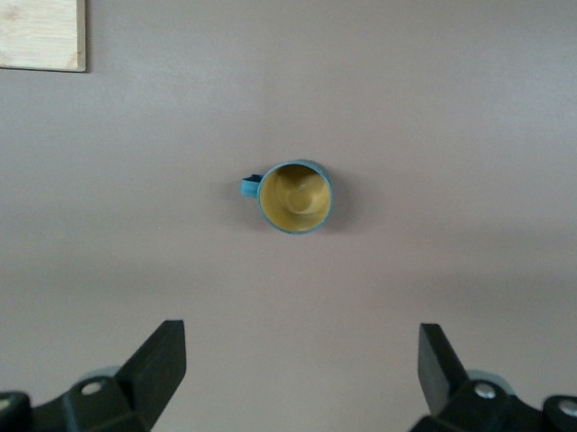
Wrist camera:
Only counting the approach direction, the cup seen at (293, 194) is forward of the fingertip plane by 38.3 centimetres.
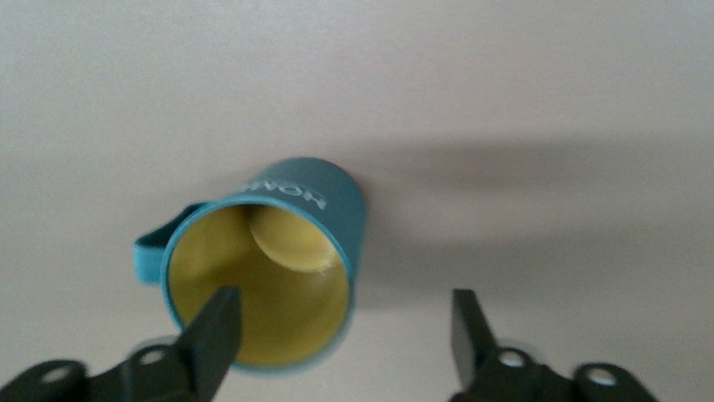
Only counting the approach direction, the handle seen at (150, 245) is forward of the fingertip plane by 8.7 centimetres.
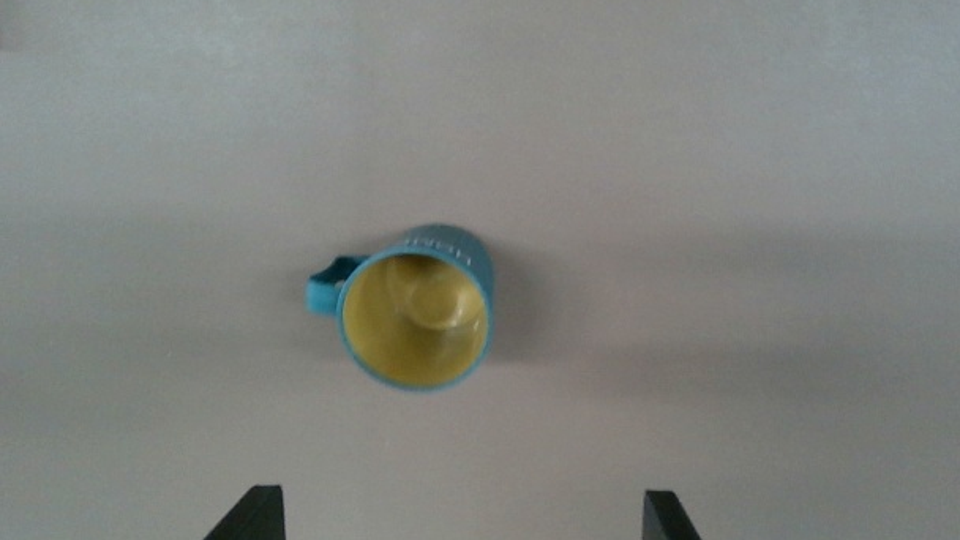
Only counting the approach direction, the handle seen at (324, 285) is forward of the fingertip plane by 19.1 centimetres.
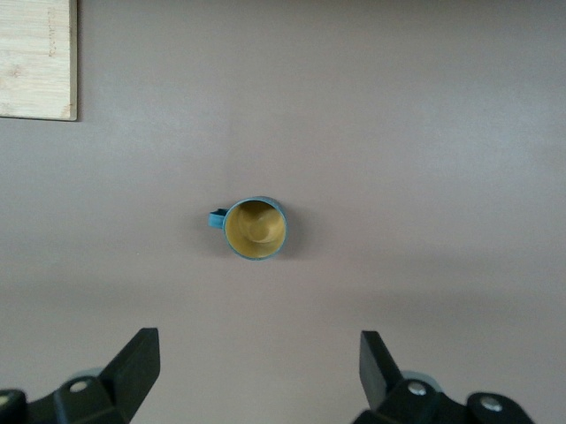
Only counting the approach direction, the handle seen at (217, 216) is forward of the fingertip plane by 30.7 centimetres.
